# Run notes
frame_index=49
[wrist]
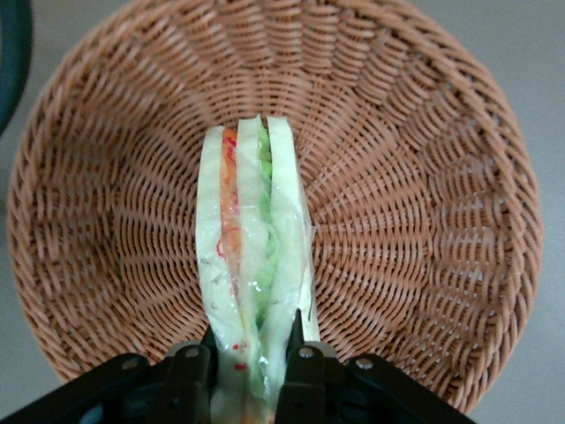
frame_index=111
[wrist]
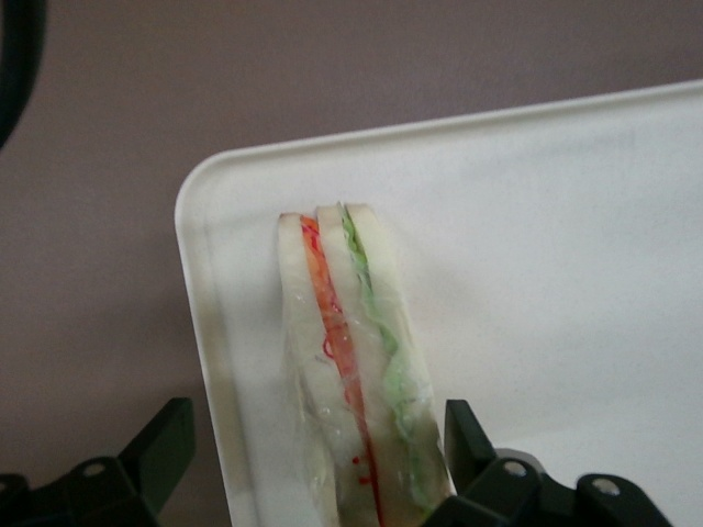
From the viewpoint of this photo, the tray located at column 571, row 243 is 21.5 cm away.
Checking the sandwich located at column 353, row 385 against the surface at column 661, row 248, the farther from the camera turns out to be the surface at column 661, row 248.
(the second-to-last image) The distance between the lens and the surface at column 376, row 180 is 21.1 cm.
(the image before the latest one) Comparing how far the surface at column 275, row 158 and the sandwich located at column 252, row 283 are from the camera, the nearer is the sandwich located at column 252, row 283.
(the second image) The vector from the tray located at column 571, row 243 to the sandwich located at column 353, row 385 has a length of 14.0 cm.
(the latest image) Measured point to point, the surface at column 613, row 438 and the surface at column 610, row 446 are 0.5 cm apart.
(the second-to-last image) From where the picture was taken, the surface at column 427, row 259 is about 21.9 cm away.
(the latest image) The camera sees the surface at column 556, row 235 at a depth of 21.5 cm.
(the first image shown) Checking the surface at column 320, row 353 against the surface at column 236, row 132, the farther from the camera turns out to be the surface at column 236, row 132.
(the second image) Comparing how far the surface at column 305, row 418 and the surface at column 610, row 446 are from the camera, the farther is the surface at column 610, row 446.
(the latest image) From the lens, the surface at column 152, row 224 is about 22.5 cm away.
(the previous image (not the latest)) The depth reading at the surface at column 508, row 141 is 16.8 cm.
